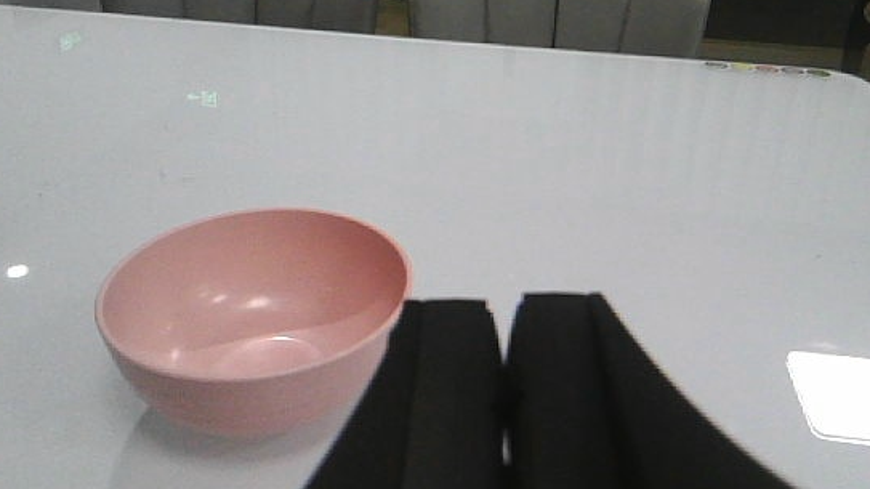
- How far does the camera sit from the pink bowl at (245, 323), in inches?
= 15.7
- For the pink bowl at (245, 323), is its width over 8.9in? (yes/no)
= no
